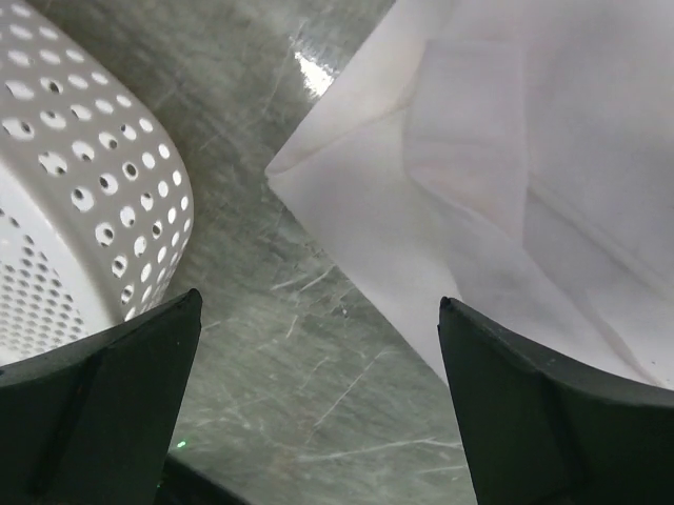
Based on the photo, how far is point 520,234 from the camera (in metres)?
0.157

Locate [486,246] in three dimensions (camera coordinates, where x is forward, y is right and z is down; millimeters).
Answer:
(164, 60, -3)

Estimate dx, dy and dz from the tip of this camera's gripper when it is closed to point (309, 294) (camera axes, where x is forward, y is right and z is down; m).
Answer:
(0.057, -0.007, 0.002)

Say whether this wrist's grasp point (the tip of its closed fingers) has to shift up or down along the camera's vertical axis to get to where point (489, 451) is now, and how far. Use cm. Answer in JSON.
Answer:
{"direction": "down", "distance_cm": 3.1}

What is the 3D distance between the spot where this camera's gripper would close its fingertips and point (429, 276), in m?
0.057

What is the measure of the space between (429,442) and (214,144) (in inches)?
8.08

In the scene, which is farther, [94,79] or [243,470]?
[243,470]

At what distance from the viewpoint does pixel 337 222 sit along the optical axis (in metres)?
0.178

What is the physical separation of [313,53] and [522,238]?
0.339 feet

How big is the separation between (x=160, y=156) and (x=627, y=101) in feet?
0.525

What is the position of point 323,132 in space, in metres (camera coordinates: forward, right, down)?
(0.158, -0.004, -0.047)

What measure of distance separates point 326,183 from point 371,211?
2.2 cm

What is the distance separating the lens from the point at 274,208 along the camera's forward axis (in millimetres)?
184

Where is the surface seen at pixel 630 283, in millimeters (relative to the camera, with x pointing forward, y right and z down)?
(155, 112, 11)

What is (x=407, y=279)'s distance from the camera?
0.184m

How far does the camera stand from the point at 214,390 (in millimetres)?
283

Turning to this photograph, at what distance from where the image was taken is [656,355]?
6.61 inches

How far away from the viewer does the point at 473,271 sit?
172 millimetres

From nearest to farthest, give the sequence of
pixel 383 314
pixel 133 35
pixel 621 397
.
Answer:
pixel 621 397, pixel 133 35, pixel 383 314

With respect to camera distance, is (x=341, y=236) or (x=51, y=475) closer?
(x=51, y=475)

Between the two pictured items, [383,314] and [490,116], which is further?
[383,314]

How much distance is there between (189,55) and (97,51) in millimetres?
43

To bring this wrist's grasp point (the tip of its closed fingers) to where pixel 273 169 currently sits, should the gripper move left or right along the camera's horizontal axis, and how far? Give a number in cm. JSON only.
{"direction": "left", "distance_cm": 2.0}

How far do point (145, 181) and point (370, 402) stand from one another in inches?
6.73

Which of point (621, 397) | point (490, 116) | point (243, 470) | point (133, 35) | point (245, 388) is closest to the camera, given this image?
point (621, 397)

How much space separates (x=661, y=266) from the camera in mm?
148

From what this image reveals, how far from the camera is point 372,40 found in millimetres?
135
